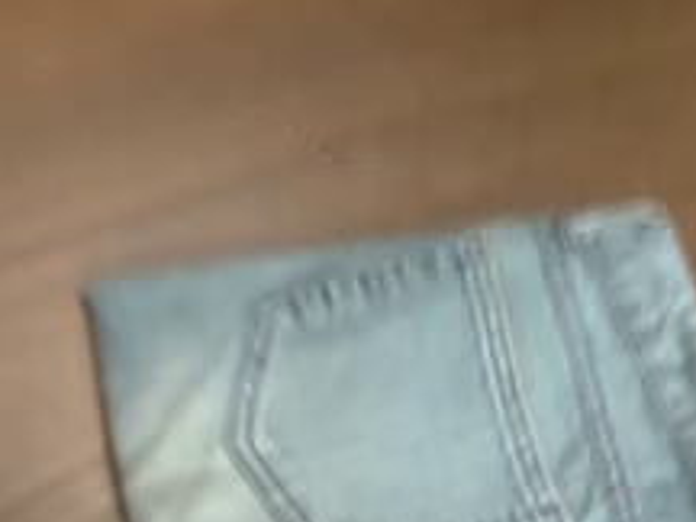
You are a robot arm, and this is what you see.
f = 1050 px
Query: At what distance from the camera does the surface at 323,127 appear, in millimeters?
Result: 542 mm
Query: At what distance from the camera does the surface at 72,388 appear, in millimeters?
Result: 477 mm
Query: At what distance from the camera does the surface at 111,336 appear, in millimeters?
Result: 480 mm
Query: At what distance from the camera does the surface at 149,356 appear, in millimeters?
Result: 479 mm
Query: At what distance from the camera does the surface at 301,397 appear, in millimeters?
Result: 481 mm
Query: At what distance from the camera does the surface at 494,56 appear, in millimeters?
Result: 580 mm
